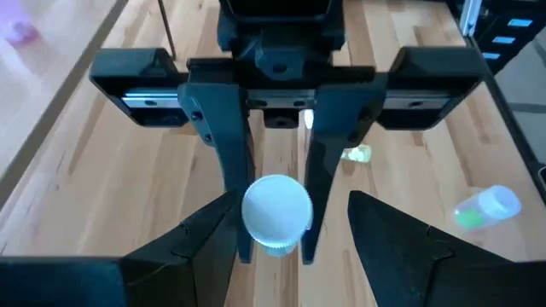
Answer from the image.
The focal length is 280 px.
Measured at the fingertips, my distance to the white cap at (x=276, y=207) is 1.1 cm.
